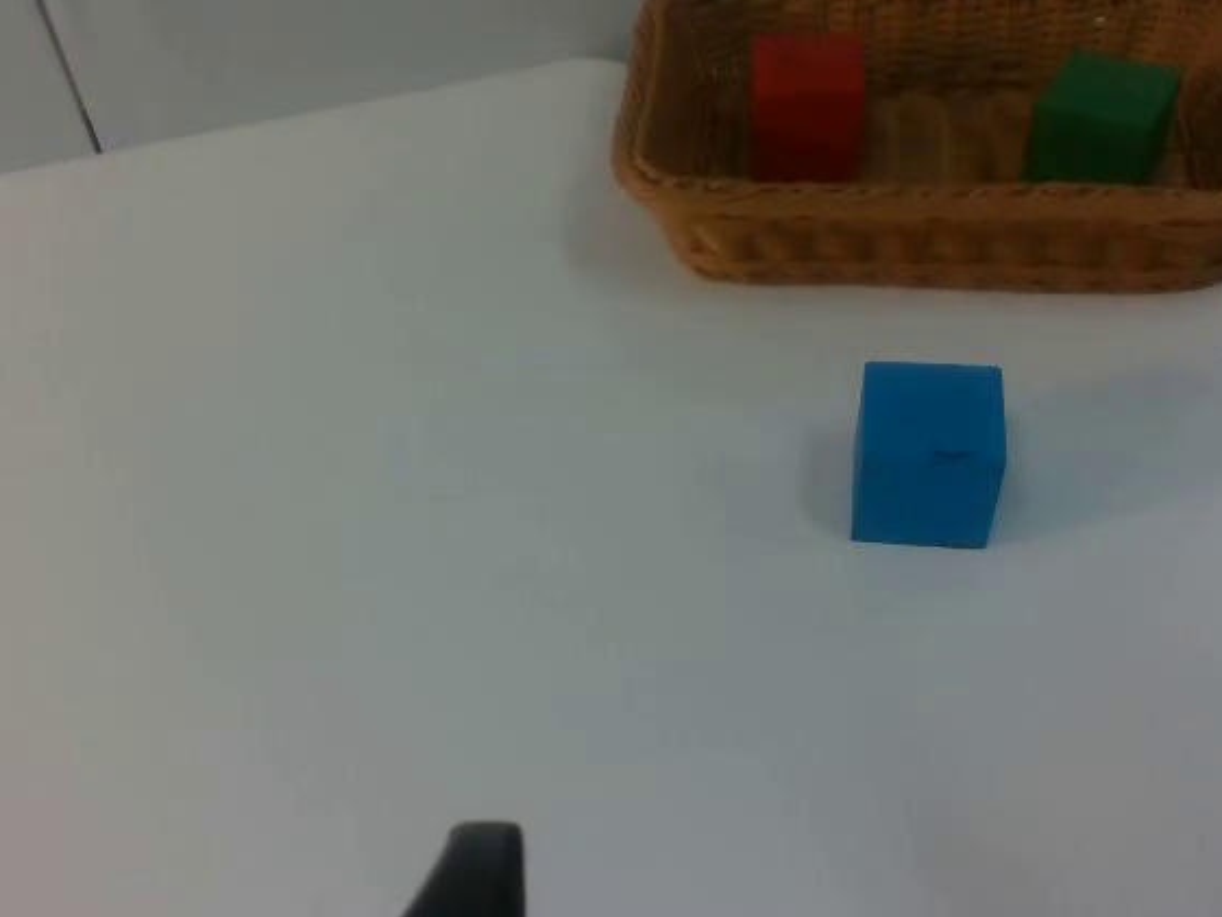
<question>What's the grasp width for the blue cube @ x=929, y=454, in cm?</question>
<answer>5.0</answer>
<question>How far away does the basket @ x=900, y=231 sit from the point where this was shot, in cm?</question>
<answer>55.3</answer>
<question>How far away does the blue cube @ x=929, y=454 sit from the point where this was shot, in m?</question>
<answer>0.465</answer>
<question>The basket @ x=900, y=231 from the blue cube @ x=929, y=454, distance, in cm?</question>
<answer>13.2</answer>
